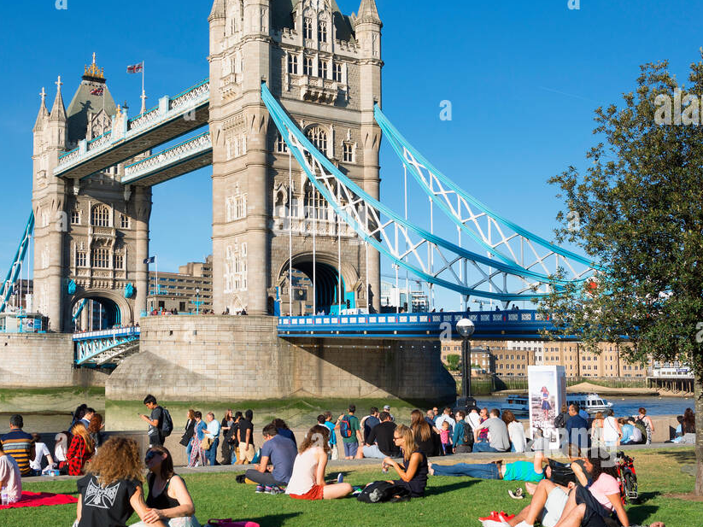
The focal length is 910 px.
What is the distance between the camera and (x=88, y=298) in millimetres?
69739

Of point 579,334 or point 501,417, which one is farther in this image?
point 501,417

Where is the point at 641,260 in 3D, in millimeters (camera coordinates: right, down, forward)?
(4298, -39, 13588)

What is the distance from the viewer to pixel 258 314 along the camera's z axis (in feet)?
140

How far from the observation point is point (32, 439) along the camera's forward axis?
13.1m

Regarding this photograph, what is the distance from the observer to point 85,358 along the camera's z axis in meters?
58.5

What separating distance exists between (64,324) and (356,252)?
96.5 feet

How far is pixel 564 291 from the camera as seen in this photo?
15.2 meters

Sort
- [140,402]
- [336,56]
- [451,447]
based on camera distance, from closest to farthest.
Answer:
[451,447] → [140,402] → [336,56]

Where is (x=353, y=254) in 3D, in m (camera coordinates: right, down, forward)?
(0.08, -0.44, 46.56)

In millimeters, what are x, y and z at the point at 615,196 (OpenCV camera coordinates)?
(4010, -1028, 13936)

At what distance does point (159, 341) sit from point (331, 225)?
1091cm

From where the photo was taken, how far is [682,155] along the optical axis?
1358 centimetres

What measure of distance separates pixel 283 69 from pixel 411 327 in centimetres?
1703

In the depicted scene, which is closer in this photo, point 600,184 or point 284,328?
point 600,184

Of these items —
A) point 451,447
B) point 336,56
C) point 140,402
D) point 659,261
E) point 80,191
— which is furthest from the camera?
point 80,191

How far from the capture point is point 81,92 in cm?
7335

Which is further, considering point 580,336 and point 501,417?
point 501,417

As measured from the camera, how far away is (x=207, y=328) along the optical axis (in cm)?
3967

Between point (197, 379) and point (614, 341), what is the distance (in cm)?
2726

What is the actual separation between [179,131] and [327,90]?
507 inches

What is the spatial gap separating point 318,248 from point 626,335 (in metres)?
32.2

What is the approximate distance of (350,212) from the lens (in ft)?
144
